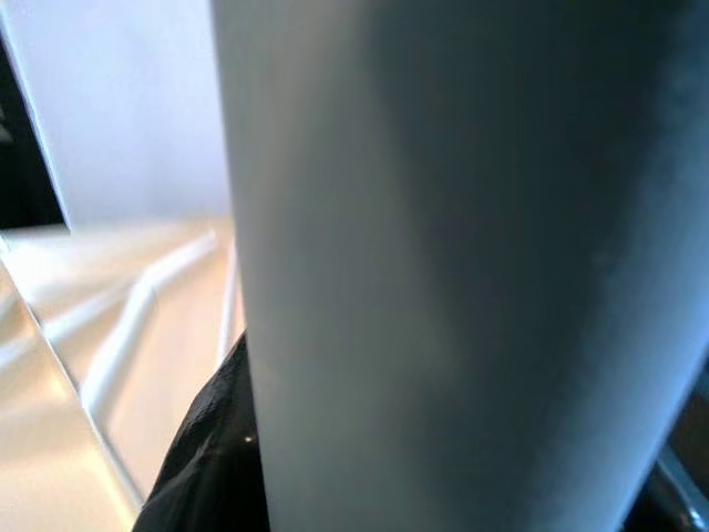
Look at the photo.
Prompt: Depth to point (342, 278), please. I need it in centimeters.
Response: Approximately 5 centimeters.

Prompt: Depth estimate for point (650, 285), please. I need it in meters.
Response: That's 0.04 meters.

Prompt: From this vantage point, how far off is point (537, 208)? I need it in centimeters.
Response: Point (537, 208) sits about 4 centimeters away.

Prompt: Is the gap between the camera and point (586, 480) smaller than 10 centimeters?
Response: Yes.

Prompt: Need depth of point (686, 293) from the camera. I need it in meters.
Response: Around 0.05 meters.

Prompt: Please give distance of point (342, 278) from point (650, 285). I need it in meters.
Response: That's roughly 0.03 meters.

